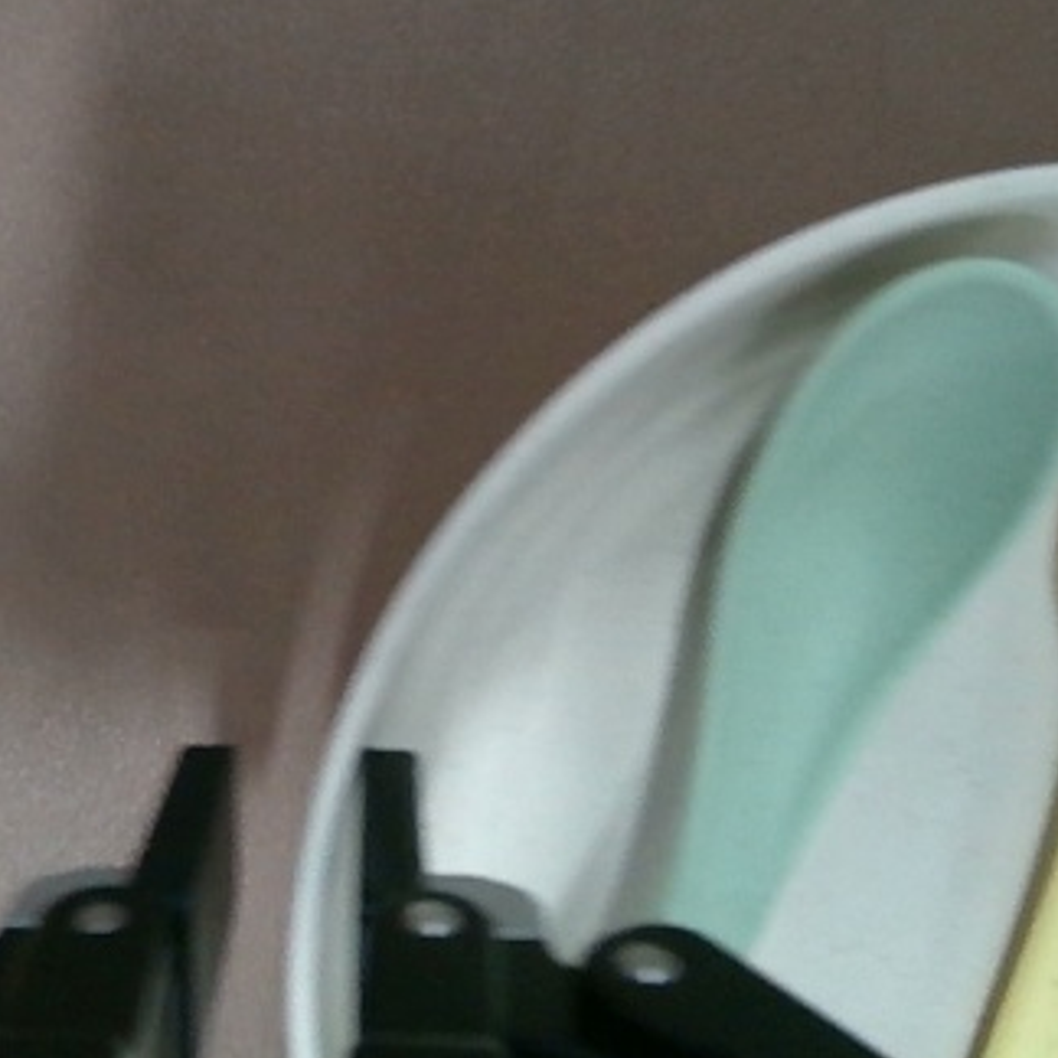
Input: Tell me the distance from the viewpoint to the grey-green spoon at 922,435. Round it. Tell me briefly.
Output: Estimated at 0.16 m.
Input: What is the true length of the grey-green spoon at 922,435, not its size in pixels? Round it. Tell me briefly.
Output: Roughly 0.08 m at its longest.
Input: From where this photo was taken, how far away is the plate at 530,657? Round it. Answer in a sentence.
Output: The depth is 0.16 m.
